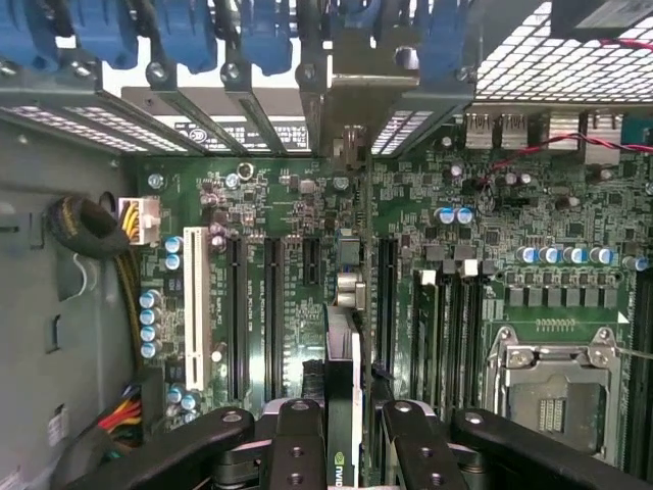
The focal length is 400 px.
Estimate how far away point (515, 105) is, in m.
0.178
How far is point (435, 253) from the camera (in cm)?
21.4
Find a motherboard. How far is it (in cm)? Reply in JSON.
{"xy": [495, 278], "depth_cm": 21.9}
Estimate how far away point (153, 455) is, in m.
0.083
